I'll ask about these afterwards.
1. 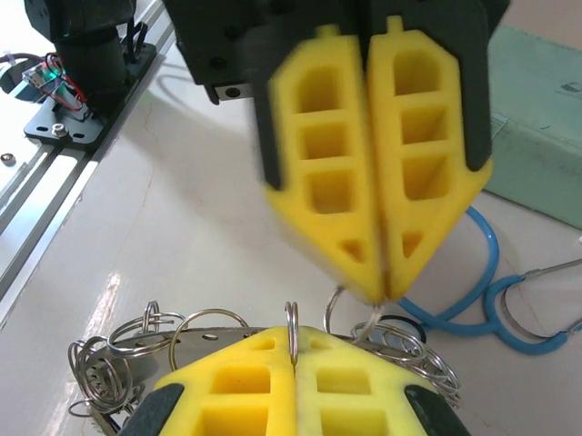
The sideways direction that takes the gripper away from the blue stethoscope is left.
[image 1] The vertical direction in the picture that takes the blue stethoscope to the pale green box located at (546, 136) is up.
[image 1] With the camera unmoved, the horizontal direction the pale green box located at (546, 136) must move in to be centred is left.
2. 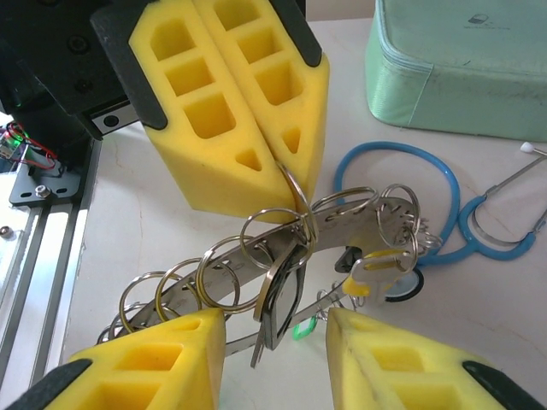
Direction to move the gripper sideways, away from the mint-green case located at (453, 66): left.
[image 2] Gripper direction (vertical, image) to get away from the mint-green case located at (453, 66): down.
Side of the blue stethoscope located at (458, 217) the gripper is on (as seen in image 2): left
